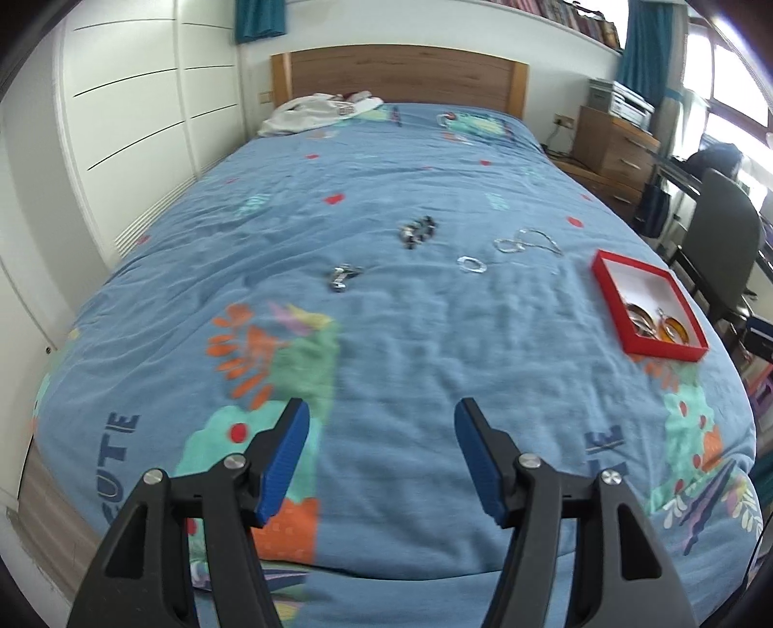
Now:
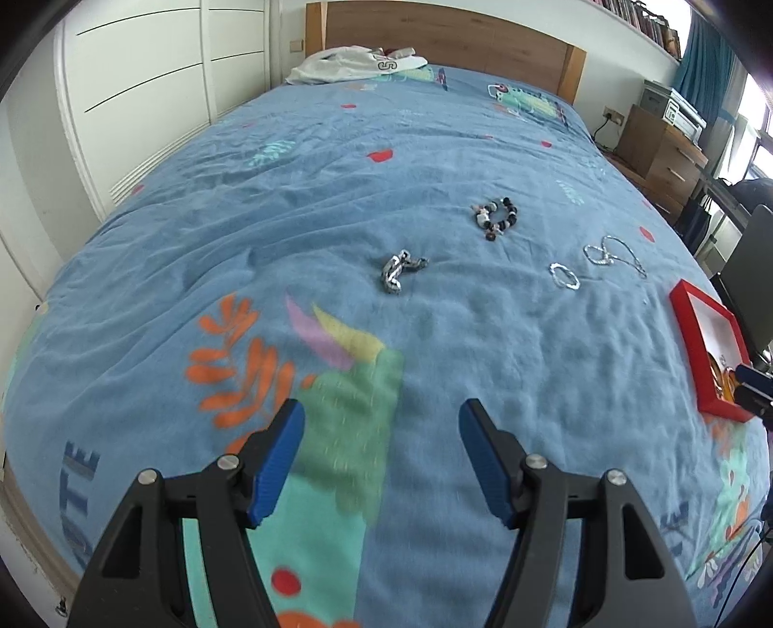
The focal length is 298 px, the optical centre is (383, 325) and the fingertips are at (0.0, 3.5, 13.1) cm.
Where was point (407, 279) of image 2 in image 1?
[348, 282]
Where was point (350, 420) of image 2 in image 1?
[310, 362]
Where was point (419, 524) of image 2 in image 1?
[356, 422]
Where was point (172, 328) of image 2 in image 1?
[194, 327]
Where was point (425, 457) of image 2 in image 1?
[358, 381]
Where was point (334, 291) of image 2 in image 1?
[299, 293]
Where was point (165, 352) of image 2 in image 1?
[191, 342]
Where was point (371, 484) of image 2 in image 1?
[323, 398]
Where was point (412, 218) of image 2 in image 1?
[353, 242]
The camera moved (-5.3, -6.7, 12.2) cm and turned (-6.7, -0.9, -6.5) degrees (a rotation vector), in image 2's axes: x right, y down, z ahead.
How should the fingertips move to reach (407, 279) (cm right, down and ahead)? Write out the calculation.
Same point in image 1: (348, 282)
Lens distortion: small
Without the rotation = (348, 282) rotated by (6.7, 0.9, 6.5) degrees = (359, 242)
Disparity in x = 359 - 407 = -48 px
Pixels from centre = 359 - 383 = -24 px
Depth = (focal length * move right - pixels from centre * move ahead) / disparity = (298 * (-5.3) - (-24) * 12.2) / (-48) = (-1579.4 - (-292.8)) / (-48) = -1286.6 / (-48) = 26.8 cm
Right of the camera = (x - centre x) * depth / focal length = (407 - 383) * 26.8 / 298 = 2.2 cm
Down from the camera = (y - centre y) * depth / focal length = (279 - 325) * 26.8 / 298 = -4.1 cm
Offset = (right, down, depth) - fingertips = (2.2, -4.1, 26.8) - (0.0, 3.5, 13.1) = (2.2, -7.6, 13.7) cm
Between the fingers? no
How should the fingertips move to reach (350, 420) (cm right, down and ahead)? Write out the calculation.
Same point in image 1: (310, 362)
Lens distortion: small
Without the rotation = (310, 362) rotated by (6.7, 0.9, 6.5) degrees = (314, 319)
Disparity in y = 319 - 420 = -101 px
Pixels from centre = 319 - 325 = -6 px
Depth = (focal length * move down - pixels from centre * move ahead) / disparity = (298 * (-6.7) - (-6) * 12.2) / (-101) = (-1996.6 - (-73.2)) / (-101) = -1923.4 / (-101) = 19.0 cm
Right of the camera: about -2.2 cm
Down from the camera: about 6.4 cm
Offset = (right, down, depth) - fingertips = (-2.2, 6.4, 19.0) - (0.0, 3.5, 13.1) = (-2.2, 2.9, 5.9) cm
Between the fingers? no
